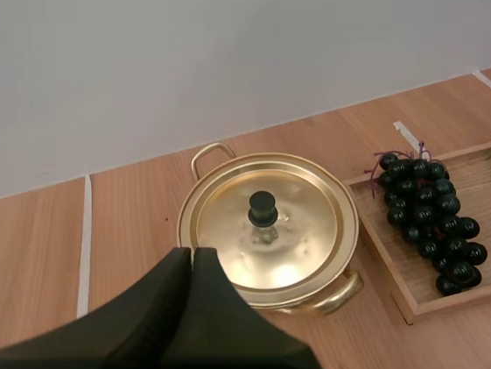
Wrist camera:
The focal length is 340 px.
Tell me how far into the scene the black knob sits, measured from the camera.
30.4 cm.

How far does the black knob extend at its longest?
3.4 cm.

Any idea how wide the black knob is?
2.4 cm.

